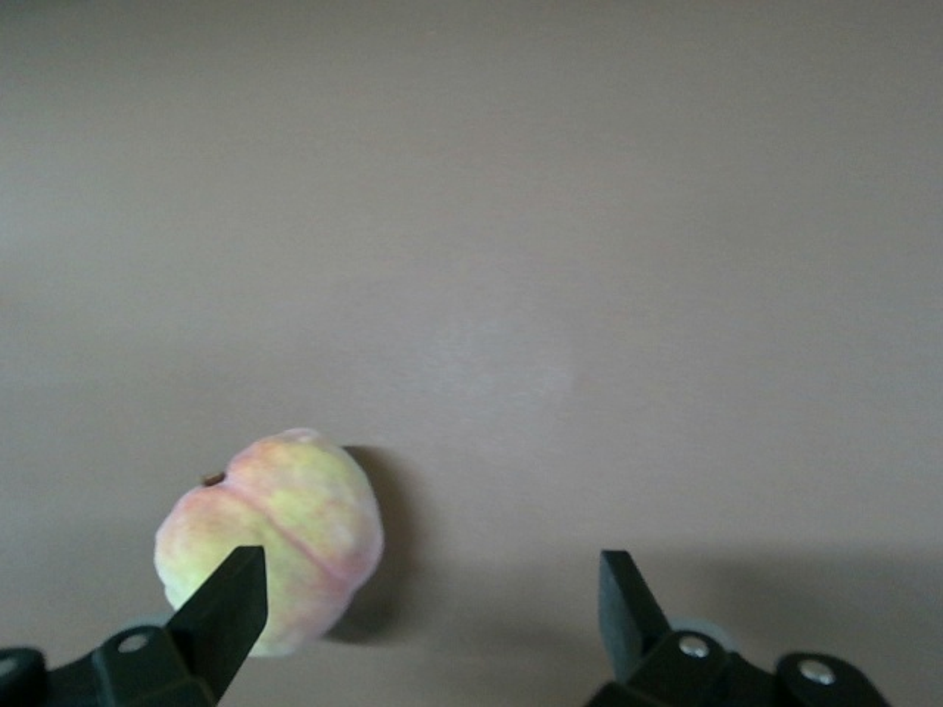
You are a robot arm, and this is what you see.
how far in front of the tool tip is the peach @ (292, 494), along the approach
Give it in cm.
Answer:
2.8
Where's the peach relative to the claw, left or right?
Answer:
left
Gripper-frame vertical error to the peach, in cm? Positive means up.
Answer:
1.0
